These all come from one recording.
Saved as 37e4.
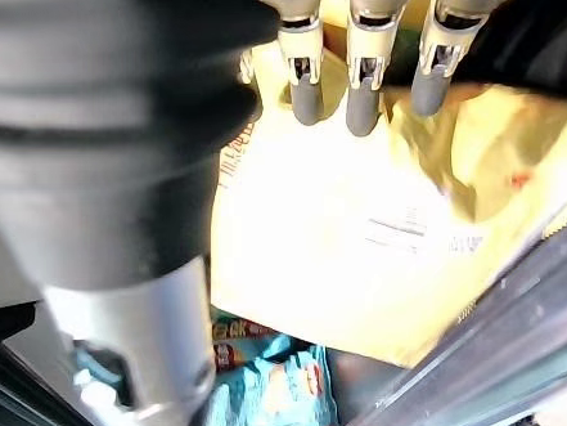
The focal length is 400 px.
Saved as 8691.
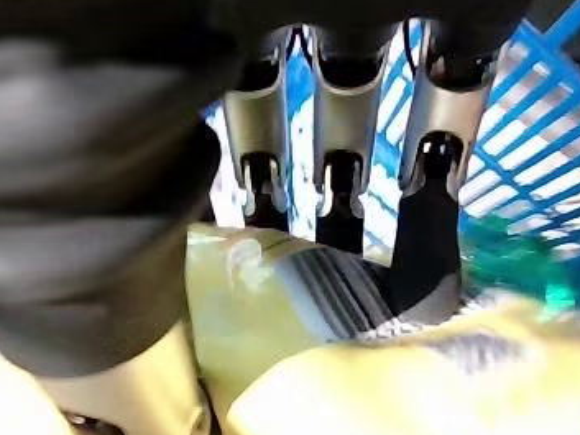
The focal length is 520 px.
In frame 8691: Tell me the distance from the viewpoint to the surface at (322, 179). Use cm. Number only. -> 16.3
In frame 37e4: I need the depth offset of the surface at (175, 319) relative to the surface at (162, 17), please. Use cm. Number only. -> 3.2
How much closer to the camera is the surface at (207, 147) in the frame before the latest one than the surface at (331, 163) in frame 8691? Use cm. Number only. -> 9.5
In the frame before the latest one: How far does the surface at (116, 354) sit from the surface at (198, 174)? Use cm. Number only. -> 4.1
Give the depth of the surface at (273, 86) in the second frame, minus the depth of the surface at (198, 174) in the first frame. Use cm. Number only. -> 8.5
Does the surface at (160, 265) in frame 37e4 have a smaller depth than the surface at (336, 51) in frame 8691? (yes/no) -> Yes.
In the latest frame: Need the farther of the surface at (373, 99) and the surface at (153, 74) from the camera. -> surface at (373, 99)
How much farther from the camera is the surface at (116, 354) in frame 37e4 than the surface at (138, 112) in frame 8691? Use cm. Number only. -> 2.9
